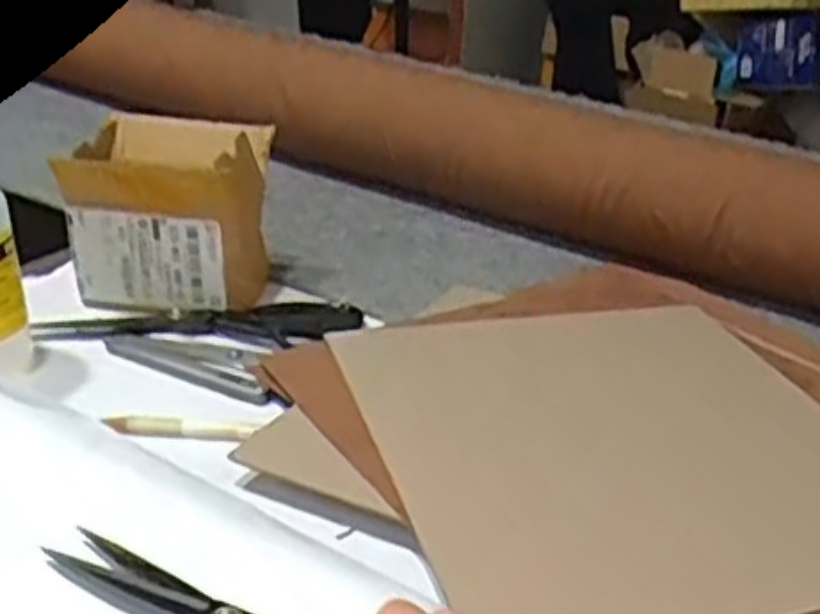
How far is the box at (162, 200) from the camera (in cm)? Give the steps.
Opposite edges: (49, 166), (268, 166)
True size ≈ 17.1 cm
Apparent size = 268 − 49 = 219 px
Focal length ≈ 1030 px
Depth = focal length × true size / apparent size = 1030 × 17.1 / 219 = 80.4 cm
